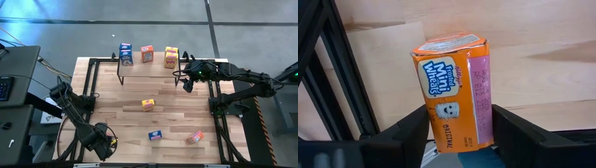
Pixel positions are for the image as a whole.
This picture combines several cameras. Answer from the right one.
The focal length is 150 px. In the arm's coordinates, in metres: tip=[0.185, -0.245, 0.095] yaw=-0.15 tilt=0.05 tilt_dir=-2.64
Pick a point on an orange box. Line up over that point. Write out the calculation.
Orange box: pixel (454, 91)
Going straight down, the gripper lands at: (462, 111)
Offset right in the image ≈ -0.006 m
Offset up in the image ≈ 0.025 m
Image right, in the arm's axes = (cos(yaw), sin(yaw)) = (cos(-0.15), sin(-0.15)) = (0.989, -0.149)
Image up, in the arm's axes = (-sin(yaw), cos(yaw)) = (0.149, 0.989)
Move = offset right * image right + offset up * image up = -0.006 * (0.989, -0.149) + 0.025 * (0.149, 0.989) = (-0.002, 0.026) m
Target = tip + move = (0.185, -0.245) + (-0.002, 0.026) = (0.183, -0.219) m
Distance to move = sqrt((-0.002)^2 + 0.026^2) = 0.026 m
Lined up before moving (within 0.02 m)? 0.026 >= 0.02, so no
